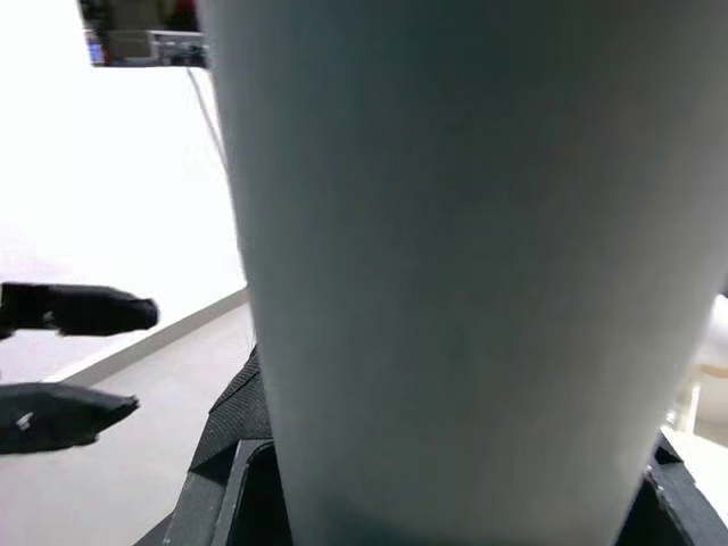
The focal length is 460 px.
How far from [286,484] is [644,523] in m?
0.05

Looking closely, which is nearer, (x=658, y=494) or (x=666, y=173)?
(x=666, y=173)

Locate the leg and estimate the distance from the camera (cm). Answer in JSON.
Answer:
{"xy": [455, 262], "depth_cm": 4.4}

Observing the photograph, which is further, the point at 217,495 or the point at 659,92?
the point at 217,495

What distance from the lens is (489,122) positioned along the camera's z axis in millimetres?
39

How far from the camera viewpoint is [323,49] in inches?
1.58

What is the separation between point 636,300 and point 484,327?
1.5 cm

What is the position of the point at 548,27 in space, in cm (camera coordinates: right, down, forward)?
(1.5, -1.9, 3.7)

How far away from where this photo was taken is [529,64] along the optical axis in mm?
37

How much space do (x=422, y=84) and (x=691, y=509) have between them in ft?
0.21

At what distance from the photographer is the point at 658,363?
0.165 feet

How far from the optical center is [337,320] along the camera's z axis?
0.05 m

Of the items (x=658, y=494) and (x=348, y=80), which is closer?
(x=348, y=80)

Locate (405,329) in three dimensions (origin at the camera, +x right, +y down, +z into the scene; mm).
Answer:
(4, 6, 48)

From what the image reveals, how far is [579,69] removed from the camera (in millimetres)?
37

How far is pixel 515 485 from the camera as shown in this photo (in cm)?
5.4

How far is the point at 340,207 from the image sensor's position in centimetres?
4.5
